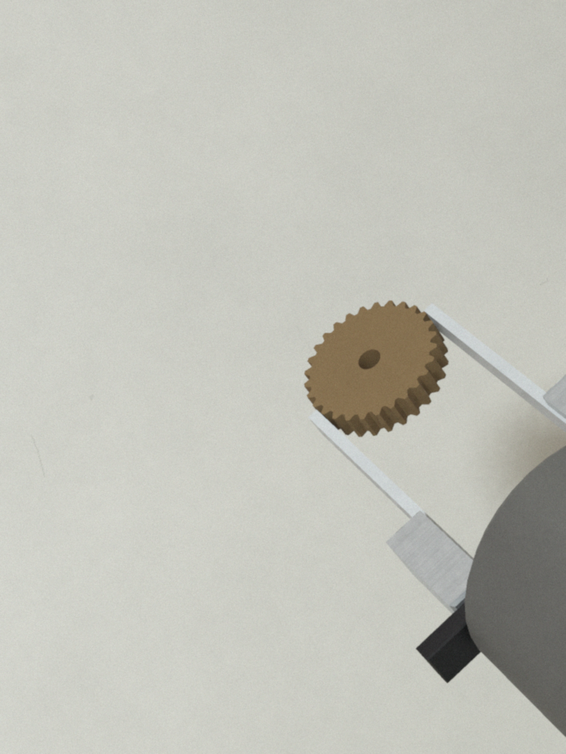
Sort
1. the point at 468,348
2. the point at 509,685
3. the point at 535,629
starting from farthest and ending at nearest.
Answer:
the point at 509,685, the point at 468,348, the point at 535,629

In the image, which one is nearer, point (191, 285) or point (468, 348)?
point (468, 348)

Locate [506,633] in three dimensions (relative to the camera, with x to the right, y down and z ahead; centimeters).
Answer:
(5.8, 6.6, 44.2)

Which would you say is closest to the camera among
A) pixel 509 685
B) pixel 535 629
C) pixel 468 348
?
pixel 535 629

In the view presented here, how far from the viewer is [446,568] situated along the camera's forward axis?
1.575 feet

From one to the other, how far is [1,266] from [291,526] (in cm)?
16.4

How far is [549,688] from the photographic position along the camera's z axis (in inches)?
16.97

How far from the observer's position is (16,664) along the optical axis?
0.672 meters

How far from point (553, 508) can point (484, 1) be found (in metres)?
0.394

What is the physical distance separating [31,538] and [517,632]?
11.68 inches

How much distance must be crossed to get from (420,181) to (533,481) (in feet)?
1.057

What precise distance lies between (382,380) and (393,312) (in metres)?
0.027

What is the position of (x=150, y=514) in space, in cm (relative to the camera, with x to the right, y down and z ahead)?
(-5.4, 5.6, 69.4)

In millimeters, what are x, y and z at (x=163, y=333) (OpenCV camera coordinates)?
(-50, -18, 715)

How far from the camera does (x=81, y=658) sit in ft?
2.215

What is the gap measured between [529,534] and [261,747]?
10.53 inches

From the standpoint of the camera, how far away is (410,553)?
0.489 metres

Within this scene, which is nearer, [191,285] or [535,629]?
[535,629]

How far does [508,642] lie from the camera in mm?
442

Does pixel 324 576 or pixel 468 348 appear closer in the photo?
pixel 468 348

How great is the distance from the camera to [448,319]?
0.541 meters

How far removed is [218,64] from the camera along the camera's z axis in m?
0.752

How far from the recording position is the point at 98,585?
684mm
